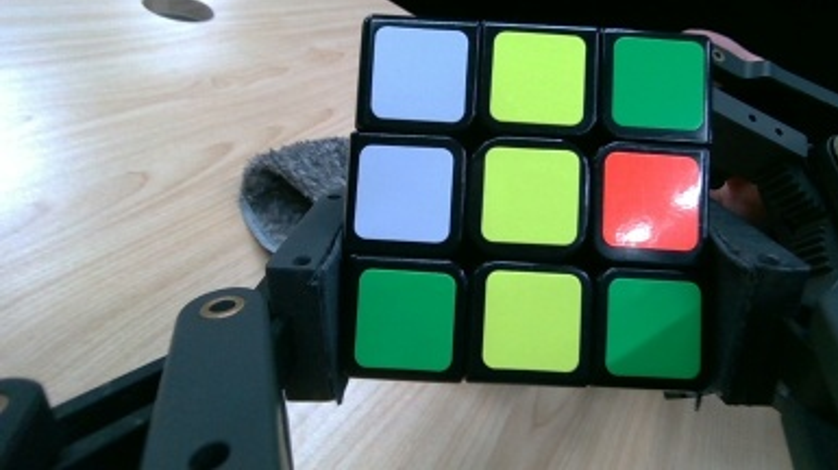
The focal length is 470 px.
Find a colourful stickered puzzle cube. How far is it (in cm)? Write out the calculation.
Pixel: (527, 229)
Edge pixels: (348, 195), (707, 208)
Size in the image = √((707 - 348)² + (208 - 195)²) = 359 px
Actual size ≈ 6.2 cm
Distance = focal length × actual size / size in the image = 470 × 6.2 / 359 = 8.1 cm
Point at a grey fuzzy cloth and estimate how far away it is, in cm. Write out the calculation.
Pixel: (292, 172)
Edge pixels: (246, 221), (335, 138)
Size in the image = √((335 - 246)² + (221 - 138)²) = 122 px
Actual size ≈ 6.0 cm
Distance = focal length × actual size / size in the image = 470 × 6.0 / 122 = 23.1 cm
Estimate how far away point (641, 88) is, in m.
0.081
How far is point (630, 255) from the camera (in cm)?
8.1
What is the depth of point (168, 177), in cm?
23.8
